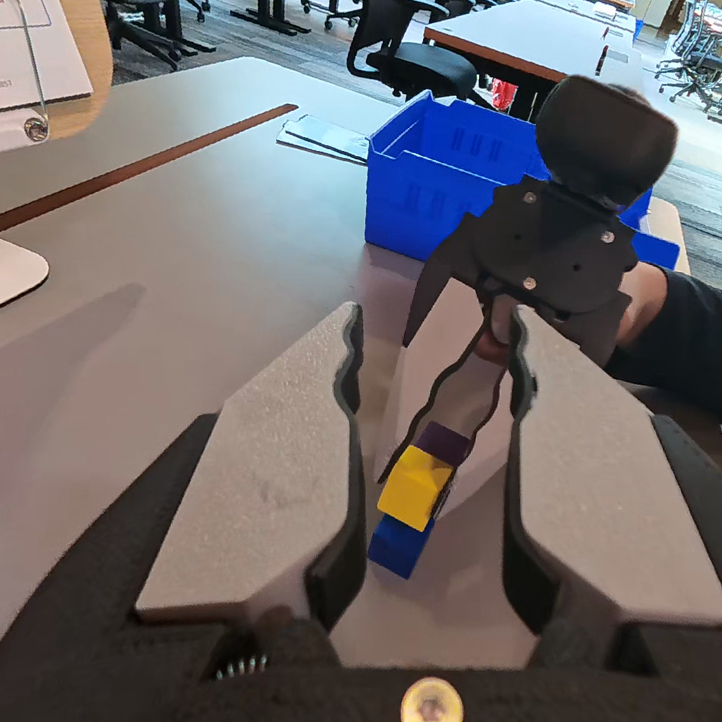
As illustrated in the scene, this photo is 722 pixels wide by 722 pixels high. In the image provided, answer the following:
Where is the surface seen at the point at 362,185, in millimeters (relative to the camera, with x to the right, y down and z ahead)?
(9, -206, 605)

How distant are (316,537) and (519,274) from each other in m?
0.186

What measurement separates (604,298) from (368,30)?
8.015 feet

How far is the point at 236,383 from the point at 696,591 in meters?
0.317

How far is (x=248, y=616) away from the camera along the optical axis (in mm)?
66

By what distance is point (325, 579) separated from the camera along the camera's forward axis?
7.2 centimetres

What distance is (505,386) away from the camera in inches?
8.89

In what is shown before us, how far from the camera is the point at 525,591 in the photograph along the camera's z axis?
7.2cm

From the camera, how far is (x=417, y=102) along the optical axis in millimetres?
550

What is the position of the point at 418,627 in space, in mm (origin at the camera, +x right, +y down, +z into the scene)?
(30, 129, 249)

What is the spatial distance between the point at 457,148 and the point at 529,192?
413mm

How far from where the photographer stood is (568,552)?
0.217 ft

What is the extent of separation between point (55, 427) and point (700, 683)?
0.329 m

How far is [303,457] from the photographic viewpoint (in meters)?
0.086

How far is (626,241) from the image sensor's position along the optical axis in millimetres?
219

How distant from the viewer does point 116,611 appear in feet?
0.222

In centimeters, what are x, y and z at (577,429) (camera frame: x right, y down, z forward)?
(3.8, 1.2, 8.5)
